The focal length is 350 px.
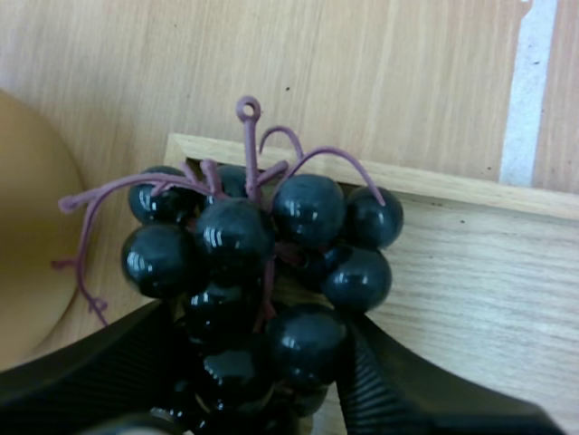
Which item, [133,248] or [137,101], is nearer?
[133,248]

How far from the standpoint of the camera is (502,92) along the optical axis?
0.450ft

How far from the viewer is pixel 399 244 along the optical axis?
0.131 meters

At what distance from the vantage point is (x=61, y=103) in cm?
15.9

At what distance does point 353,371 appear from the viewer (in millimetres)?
89

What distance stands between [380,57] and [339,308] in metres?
0.104

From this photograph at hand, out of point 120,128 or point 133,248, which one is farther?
point 120,128

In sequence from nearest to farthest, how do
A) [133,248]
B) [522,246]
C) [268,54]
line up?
[133,248] → [522,246] → [268,54]

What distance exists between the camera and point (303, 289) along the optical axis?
128 millimetres

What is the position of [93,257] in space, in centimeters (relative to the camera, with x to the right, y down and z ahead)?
(-8.8, 1.6, 15.5)

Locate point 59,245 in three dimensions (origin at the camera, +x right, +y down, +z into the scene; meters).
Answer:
(-0.087, 0.009, 0.130)

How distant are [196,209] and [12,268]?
6.0 centimetres

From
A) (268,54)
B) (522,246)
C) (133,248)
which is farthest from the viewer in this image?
(268,54)

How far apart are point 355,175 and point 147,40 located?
114mm

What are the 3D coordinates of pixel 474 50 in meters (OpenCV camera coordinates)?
(0.073, -0.068, 0.139)

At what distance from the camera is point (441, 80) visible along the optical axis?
0.460 ft

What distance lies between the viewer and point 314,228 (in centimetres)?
9.2

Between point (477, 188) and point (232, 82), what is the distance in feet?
0.345

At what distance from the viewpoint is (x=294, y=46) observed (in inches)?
5.80

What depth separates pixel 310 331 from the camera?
0.276ft

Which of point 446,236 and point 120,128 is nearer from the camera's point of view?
point 446,236

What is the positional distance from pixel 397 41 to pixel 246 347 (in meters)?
0.130
